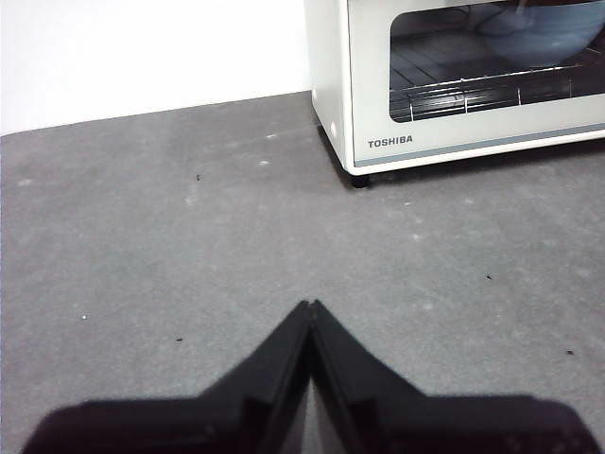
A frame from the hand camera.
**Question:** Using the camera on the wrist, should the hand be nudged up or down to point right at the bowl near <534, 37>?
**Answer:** up

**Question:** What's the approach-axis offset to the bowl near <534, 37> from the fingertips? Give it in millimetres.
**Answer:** 294

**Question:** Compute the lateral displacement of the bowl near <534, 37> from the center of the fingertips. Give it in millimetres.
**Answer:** 190 right

